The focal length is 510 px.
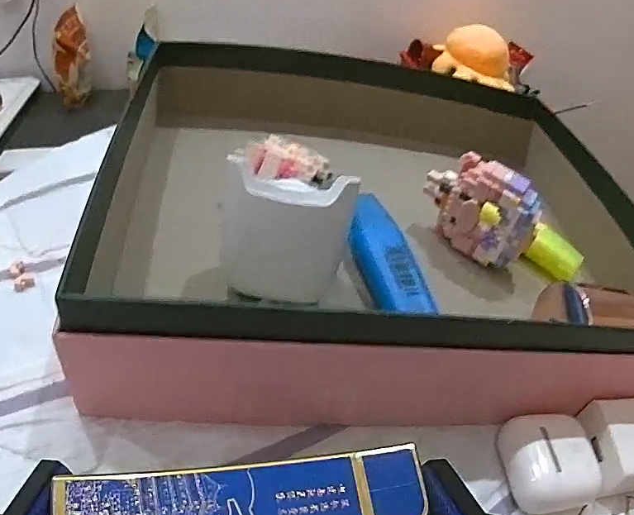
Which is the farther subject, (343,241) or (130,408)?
(343,241)

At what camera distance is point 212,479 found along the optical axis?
94mm

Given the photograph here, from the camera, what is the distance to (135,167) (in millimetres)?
252

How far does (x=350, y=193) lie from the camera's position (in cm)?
20.0

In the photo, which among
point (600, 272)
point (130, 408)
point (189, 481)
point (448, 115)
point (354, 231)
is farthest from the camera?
point (448, 115)

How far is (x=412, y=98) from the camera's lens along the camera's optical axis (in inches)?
13.53

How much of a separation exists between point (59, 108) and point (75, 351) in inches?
40.40

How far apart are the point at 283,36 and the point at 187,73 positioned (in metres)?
0.87

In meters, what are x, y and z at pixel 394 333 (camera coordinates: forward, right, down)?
(0.153, 0.024, 0.023)

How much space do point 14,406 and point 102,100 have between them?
3.351ft

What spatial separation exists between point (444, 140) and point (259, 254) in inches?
8.62

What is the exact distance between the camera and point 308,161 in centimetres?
25.7

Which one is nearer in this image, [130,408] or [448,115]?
[130,408]

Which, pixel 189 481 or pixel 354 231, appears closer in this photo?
pixel 189 481

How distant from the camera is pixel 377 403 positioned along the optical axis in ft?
0.57

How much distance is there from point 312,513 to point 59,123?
103.9cm

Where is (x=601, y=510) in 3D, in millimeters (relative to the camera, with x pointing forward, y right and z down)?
(173, 126, 100)

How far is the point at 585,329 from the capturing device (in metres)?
0.17

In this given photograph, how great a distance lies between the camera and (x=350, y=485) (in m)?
0.10

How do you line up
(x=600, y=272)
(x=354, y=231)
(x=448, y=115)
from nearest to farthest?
1. (x=354, y=231)
2. (x=600, y=272)
3. (x=448, y=115)

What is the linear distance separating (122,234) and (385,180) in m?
0.16

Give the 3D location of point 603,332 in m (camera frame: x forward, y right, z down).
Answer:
(0.168, 0.108, 0.024)

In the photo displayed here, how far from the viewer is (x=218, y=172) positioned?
0.945 ft
